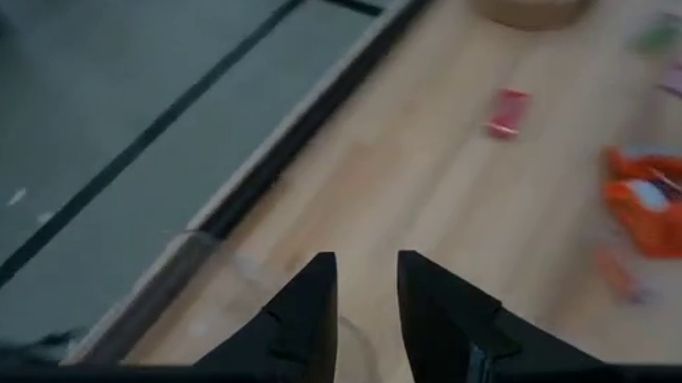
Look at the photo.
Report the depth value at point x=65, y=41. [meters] 2.01
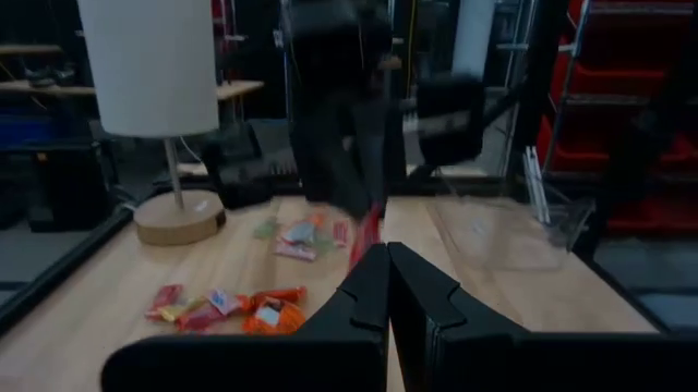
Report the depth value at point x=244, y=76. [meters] 3.43
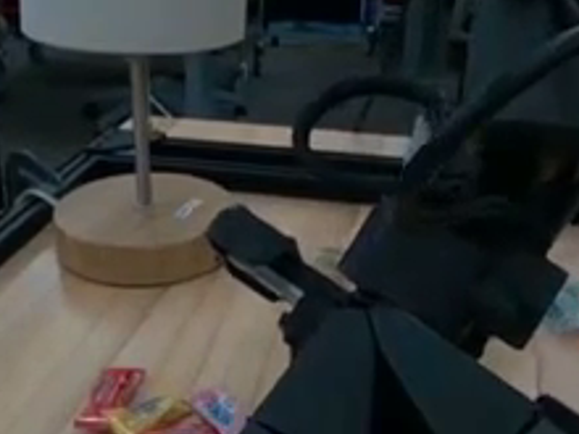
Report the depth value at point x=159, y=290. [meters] 0.61
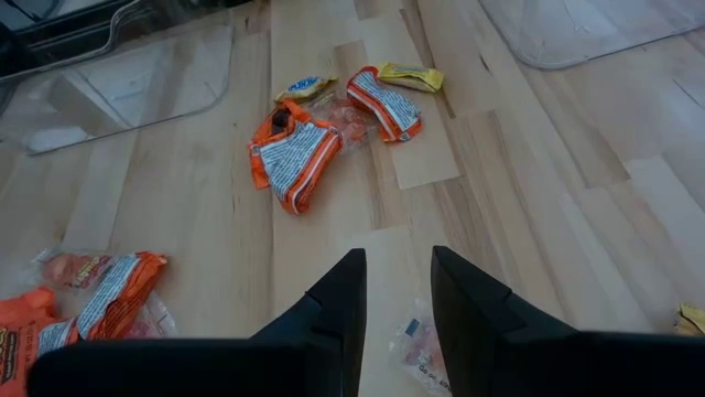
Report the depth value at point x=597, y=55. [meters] 0.27
